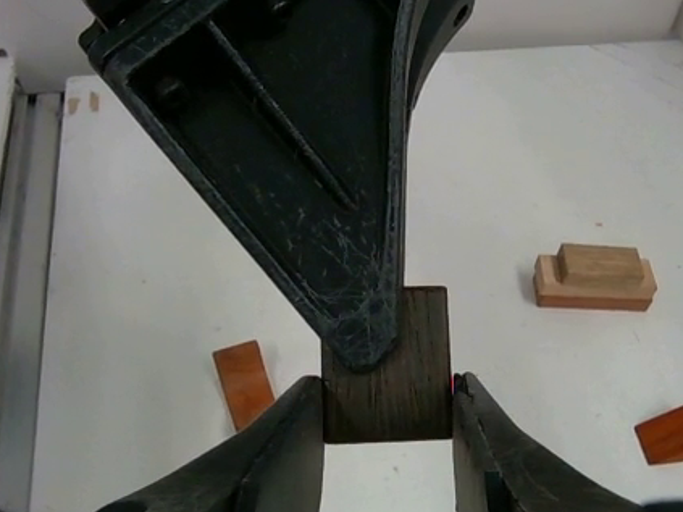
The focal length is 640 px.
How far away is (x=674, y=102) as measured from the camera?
66.8 centimetres

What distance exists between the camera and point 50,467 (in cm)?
39.7

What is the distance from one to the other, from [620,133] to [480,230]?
21.6 cm

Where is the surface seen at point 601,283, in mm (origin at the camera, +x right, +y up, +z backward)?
(192, -20, -454)

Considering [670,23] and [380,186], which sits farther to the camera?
[670,23]

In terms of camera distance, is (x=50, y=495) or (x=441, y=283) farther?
(x=441, y=283)

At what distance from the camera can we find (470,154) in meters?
0.60

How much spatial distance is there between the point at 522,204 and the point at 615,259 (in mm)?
120

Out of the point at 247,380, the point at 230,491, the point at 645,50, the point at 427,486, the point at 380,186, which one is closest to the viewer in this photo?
the point at 230,491

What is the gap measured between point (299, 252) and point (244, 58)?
43mm

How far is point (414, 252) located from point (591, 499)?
44.8cm

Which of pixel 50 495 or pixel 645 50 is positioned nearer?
pixel 50 495

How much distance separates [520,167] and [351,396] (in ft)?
1.62

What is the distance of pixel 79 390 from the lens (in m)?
0.43

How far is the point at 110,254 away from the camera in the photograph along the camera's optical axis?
51.3 centimetres

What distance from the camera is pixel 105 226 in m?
0.53

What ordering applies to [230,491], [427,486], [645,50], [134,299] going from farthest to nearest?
[645,50] > [134,299] > [427,486] > [230,491]

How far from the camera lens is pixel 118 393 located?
432mm

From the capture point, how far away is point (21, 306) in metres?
0.49

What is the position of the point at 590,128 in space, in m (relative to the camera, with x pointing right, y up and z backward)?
(0.252, 0.130, -0.634)

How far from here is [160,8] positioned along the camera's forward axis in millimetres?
140

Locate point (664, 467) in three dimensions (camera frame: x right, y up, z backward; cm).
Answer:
(21.4, -14.0, -39.1)

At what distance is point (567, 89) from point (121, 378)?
0.53 meters
